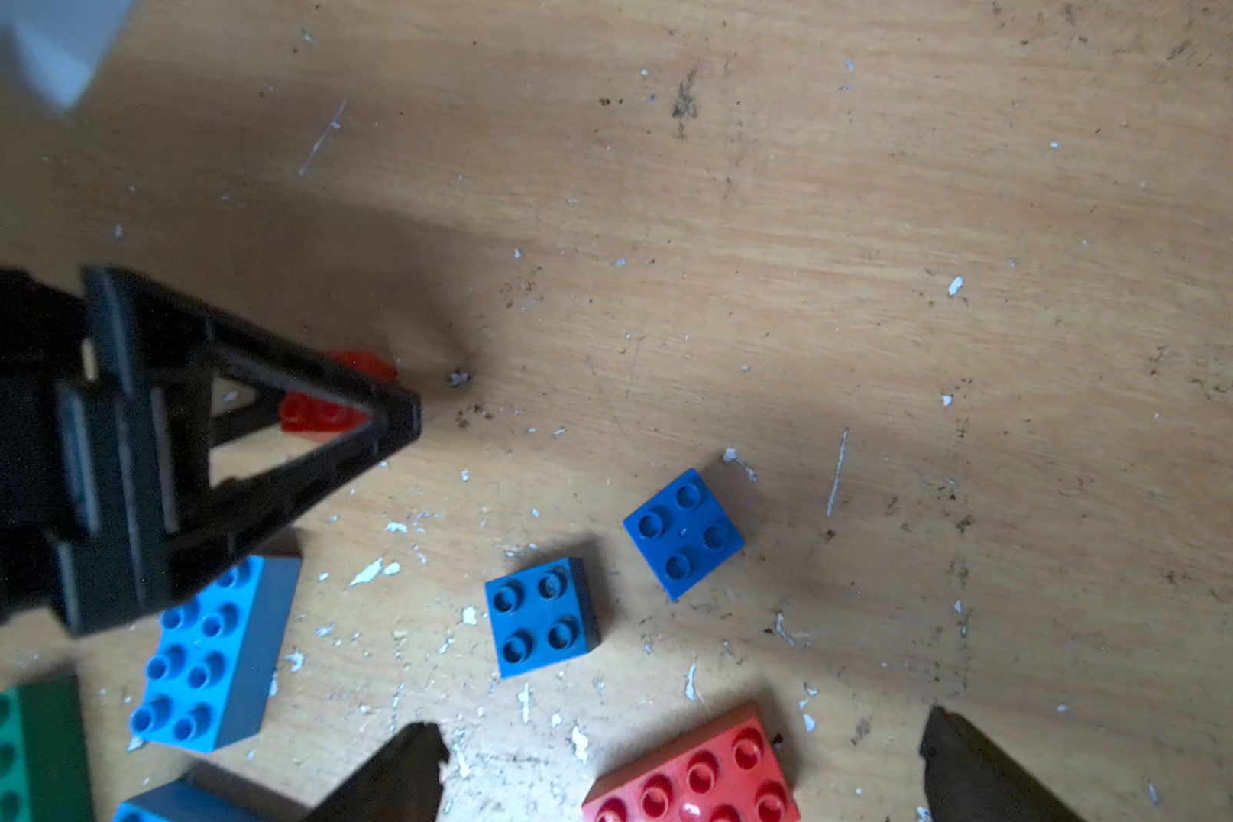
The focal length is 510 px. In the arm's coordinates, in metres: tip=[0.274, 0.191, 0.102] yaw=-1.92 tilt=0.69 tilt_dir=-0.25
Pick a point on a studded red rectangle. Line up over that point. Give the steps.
Studded red rectangle: pixel (690, 807)
Where the gripper would land: (688, 669)
Error right in the image: about 0.001 m
Error up in the image: about -0.036 m
Image right, in the arm's axes = (cos(yaw), sin(yaw)) = (cos(-1.92), sin(-1.92)) = (-0.342, -0.940)
Image up, in the arm's axes = (-sin(yaw), cos(yaw)) = (0.940, -0.342)
Move = error right * image right + error up * image up = 0.001 * (-0.342, -0.940) + (-0.036) * (0.940, -0.342) = (-0.034, 0.011) m
Target = tip + move = (0.274, 0.191) + (-0.034, 0.011) = (0.240, 0.202) m
Length of the move = sqrt((-0.034)^2 + 0.011^2) = 0.036 m
Lined up already (within 0.02 m)? 0.036 >= 0.02, so no
